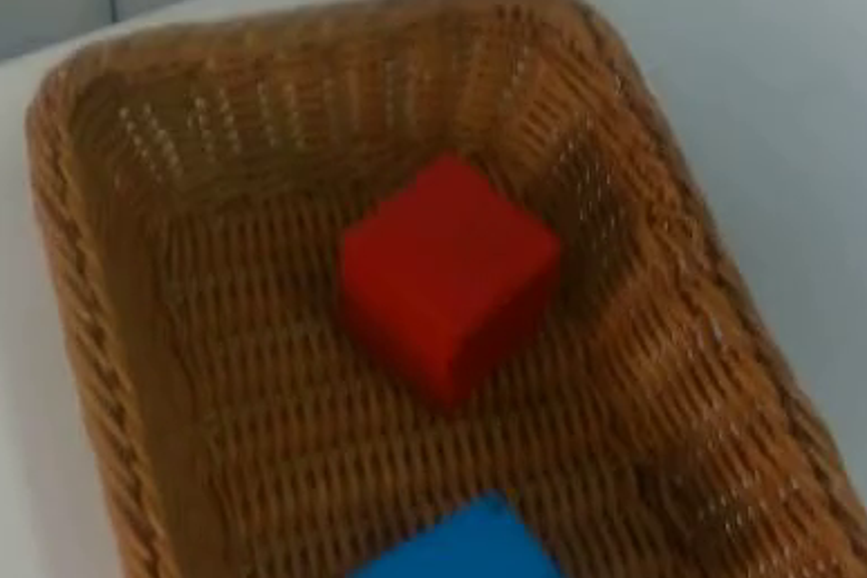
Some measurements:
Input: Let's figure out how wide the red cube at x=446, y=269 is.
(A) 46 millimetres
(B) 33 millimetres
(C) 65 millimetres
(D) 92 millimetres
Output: (C) 65 millimetres
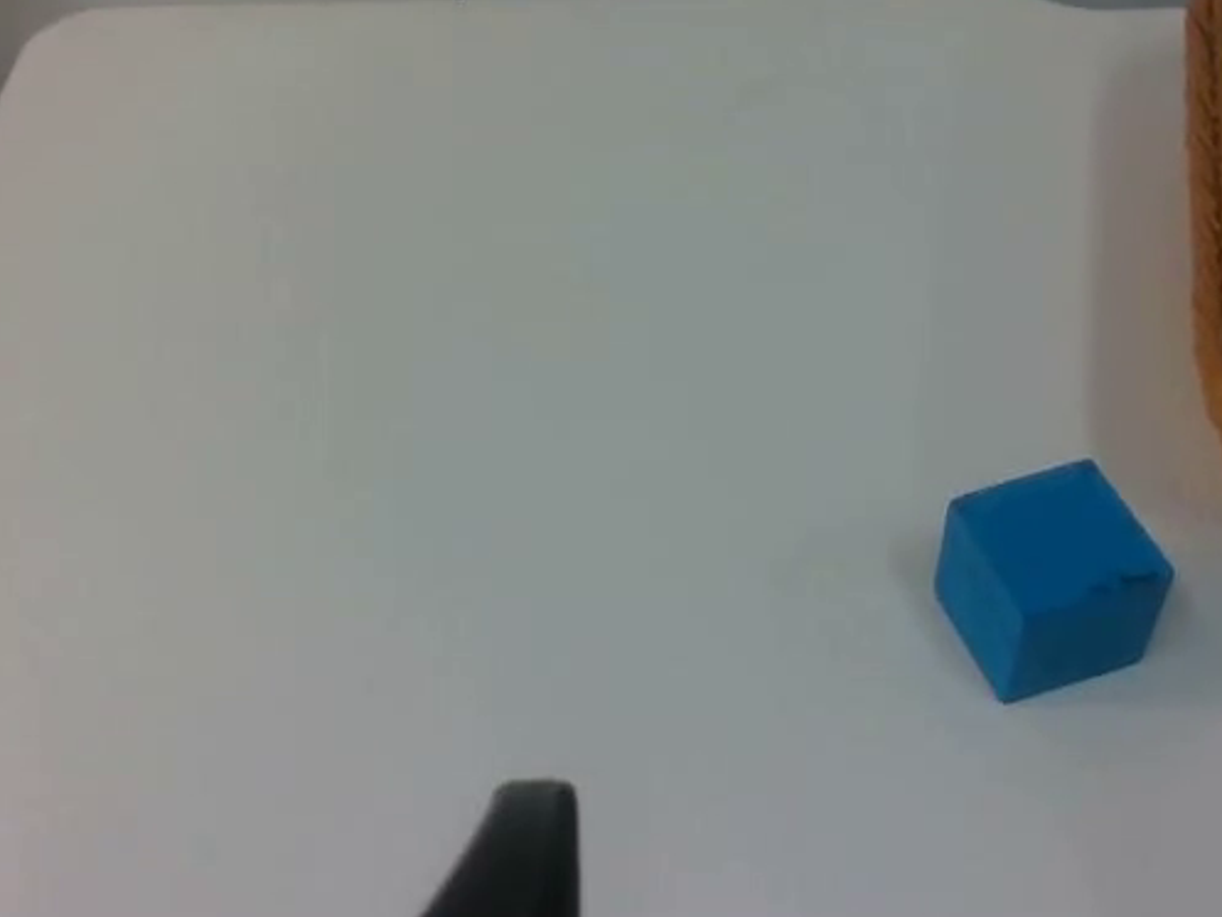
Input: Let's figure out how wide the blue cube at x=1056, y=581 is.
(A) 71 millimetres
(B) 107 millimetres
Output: (A) 71 millimetres
